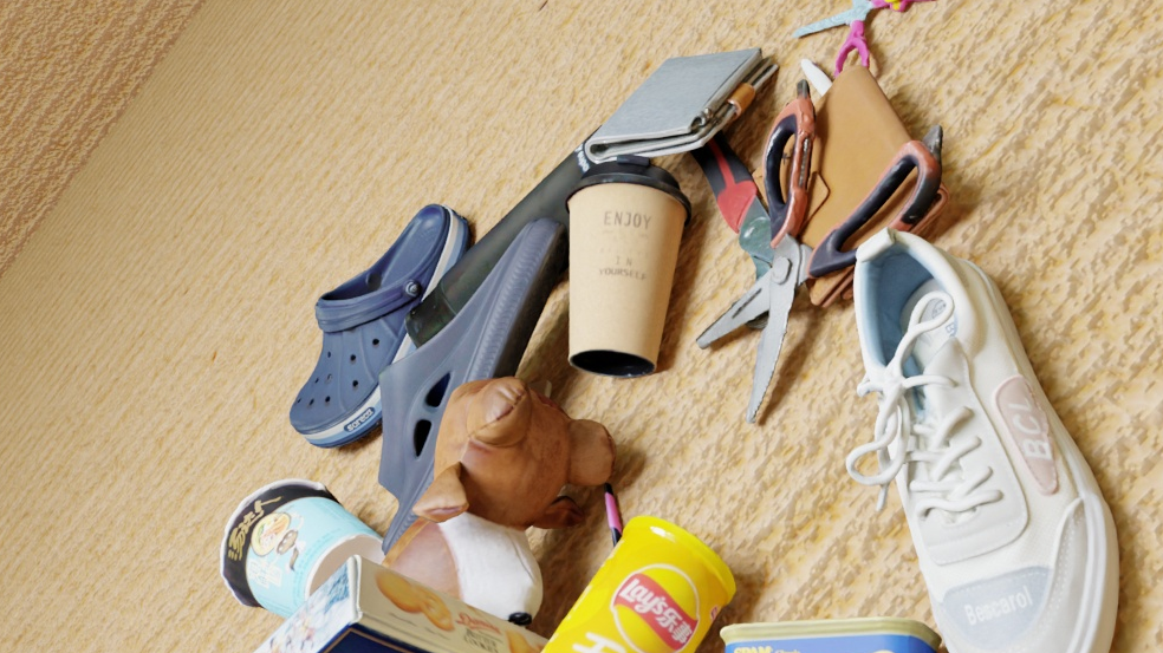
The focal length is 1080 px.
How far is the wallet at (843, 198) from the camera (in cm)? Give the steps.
Opposite edges: (801, 81), (919, 230)
Physical span across the view: about 11.8 cm
Apparent span = sqrt((919 - 801)^2 + (230 - 81)^2) = 190 px
Distance from the camera = focal length * physical span / apparent span = 1080 * 11.8 / 190 = 67.1 cm
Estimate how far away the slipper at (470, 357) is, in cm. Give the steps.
Opposite edges: (559, 224), (388, 554)
Physical span across the view: about 27.2 cm
Apparent span = sqrt((559 - 388)^2 + (554 - 224)^2) = 372 px
Distance from the camera = focal length * physical span / apparent span = 1080 * 27.2 / 372 = 79.0 cm
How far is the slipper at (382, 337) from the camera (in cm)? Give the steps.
Opposite edges: (433, 204), (311, 445)
Physical span across the view: about 24.8 cm
Apparent span = sqrt((433 - 311)^2 + (445 - 204)^2) = 270 px
Distance from the camera = focal length * physical span / apparent span = 1080 * 24.8 / 270 = 99.2 cm
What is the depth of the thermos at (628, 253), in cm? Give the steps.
Opposite edges: (628, 155), (628, 377)
Physical span across the view: about 15.7 cm
Apparent span = 377 - 155 = 222 px
Distance from the camera = focal length * physical span / apparent span = 1080 * 15.7 / 222 = 76.4 cm
